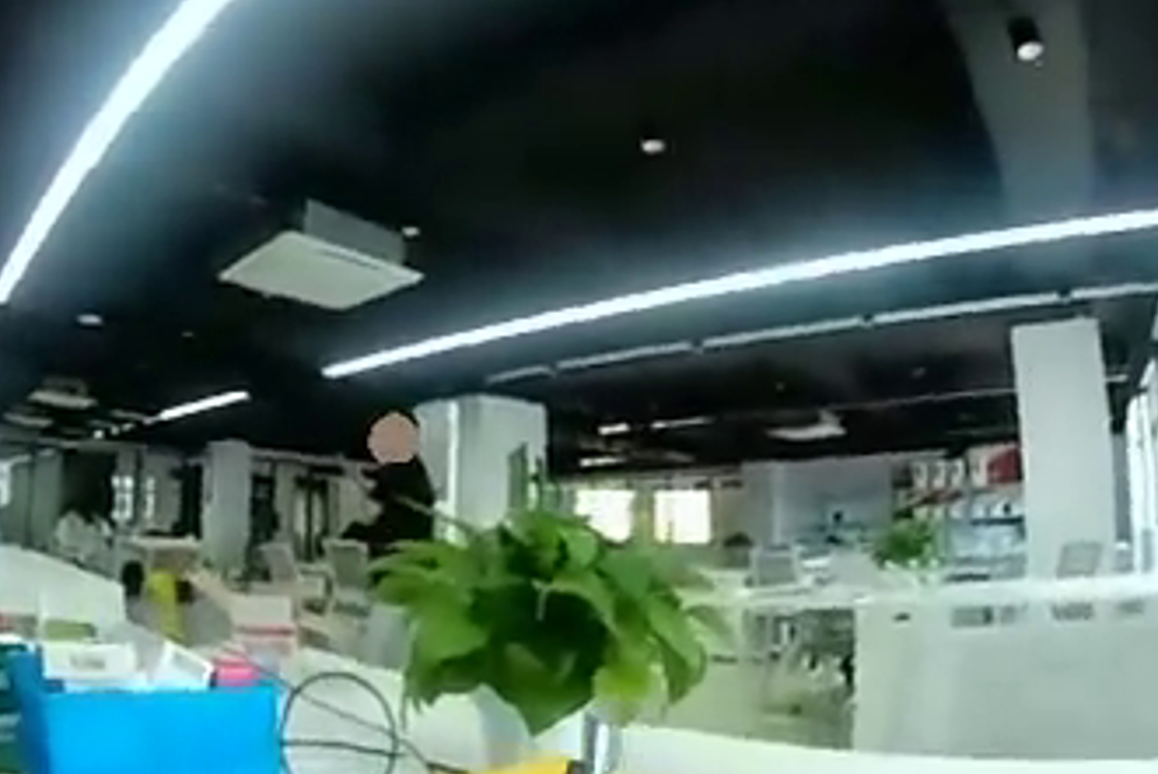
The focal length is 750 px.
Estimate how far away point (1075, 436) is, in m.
4.303
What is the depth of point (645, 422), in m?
5.251
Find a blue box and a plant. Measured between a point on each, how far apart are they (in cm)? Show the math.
Blue box: at (134, 768), depth ≈ 42.8 cm
Plant: at (554, 618), depth ≈ 67.2 cm
Gap across the image ≈ 31.8 cm
Depth gap = 67.2 - 42.8 = 24.4 cm
Total distance = sqrt(gap across the image^2 + depth gap^2) = sqrt(31.8^2 + 24.4^2) = 40.1 cm
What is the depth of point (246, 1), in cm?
204.5
